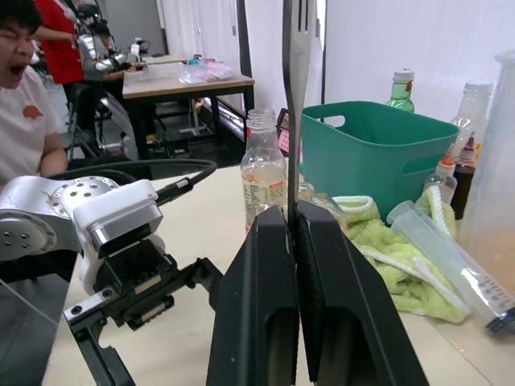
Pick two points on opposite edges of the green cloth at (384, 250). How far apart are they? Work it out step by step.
Real size: about 20.2 cm
Endpoints: (338, 197), (443, 319)
Size in the image = sqrt((443 - 338)^2 + (319 - 197)^2) = 161 px
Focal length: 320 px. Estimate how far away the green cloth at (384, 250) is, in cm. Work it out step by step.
Depth = focal length * real size / size in the image = 320 * 20.2 / 161 = 40.1 cm
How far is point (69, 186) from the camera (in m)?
0.266
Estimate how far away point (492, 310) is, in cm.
31.3
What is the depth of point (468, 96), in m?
0.522
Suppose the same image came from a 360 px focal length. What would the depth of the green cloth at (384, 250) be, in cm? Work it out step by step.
Depth = focal length * real size / size in the image = 360 * 20.2 / 161 = 45.2 cm
